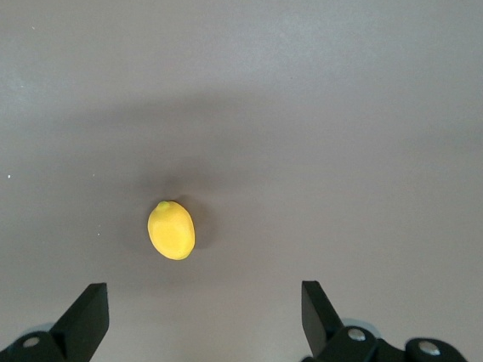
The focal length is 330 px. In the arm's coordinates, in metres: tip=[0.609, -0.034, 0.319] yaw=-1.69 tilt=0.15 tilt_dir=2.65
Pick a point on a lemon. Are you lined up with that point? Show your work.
Lemon: pixel (170, 226)
Spot straight below the gripper: (229, 152)
Gap right in the picture ≈ -0.079 m
Gap up in the picture ≈ -0.093 m
Picture right, in the arm's axes = (cos(yaw), sin(yaw)) = (cos(-1.69), sin(-1.69)) = (-0.119, -0.993)
Picture up, in the arm's axes = (-sin(yaw), cos(yaw)) = (0.993, -0.119)
Move = gap right × picture right + gap up × picture up = -0.079 × (-0.119, -0.993) + (-0.093) × (0.993, -0.119) = (-0.083, 0.090) m
Goal = tip + move = (0.609, -0.034) + (-0.083, 0.090) = (0.526, 0.056) m
Distance to move = √((-0.083)² + 0.090²) = 0.122 m
Lined up (within 0.02 m)? 0.122 ≥ 0.02, so no
